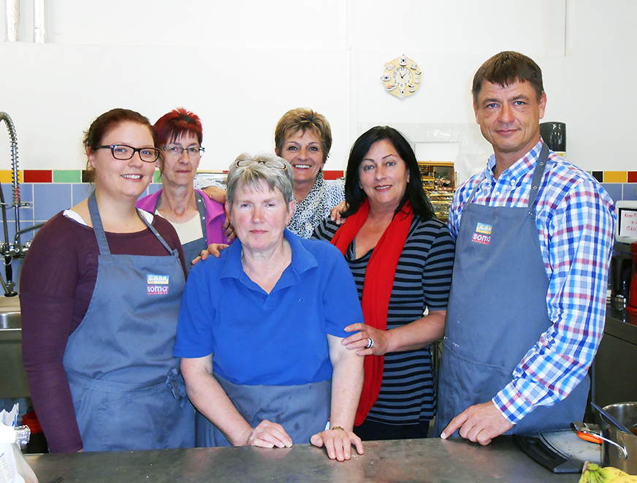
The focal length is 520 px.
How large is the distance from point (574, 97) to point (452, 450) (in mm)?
3513

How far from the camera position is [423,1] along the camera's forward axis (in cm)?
384

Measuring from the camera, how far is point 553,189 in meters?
1.44

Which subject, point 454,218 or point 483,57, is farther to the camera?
point 483,57

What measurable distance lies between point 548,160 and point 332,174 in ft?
7.65

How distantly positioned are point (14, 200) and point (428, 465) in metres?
3.08

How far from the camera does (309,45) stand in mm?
3789

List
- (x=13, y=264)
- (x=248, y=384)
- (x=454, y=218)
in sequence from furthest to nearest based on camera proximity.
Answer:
1. (x=13, y=264)
2. (x=454, y=218)
3. (x=248, y=384)

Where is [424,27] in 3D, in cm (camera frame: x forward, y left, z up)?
(385, -79, 158)

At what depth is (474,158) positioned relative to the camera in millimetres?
3850

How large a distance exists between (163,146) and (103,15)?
2.02 m

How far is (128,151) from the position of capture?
63.5 inches

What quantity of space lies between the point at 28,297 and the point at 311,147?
1319 mm

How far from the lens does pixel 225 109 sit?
3645mm

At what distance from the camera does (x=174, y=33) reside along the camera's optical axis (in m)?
3.67

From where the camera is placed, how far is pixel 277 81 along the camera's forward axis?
3.67 metres

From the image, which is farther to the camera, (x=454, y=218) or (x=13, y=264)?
(x=13, y=264)

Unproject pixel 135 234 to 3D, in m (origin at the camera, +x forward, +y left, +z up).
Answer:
(1.64, 0.58, 0.02)

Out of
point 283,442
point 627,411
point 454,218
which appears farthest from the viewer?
point 454,218

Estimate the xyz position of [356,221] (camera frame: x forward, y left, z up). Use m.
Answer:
(2.08, -0.15, 0.08)

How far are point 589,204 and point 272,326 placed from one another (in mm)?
929

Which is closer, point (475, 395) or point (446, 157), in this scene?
point (475, 395)

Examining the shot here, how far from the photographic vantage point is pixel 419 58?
377 centimetres
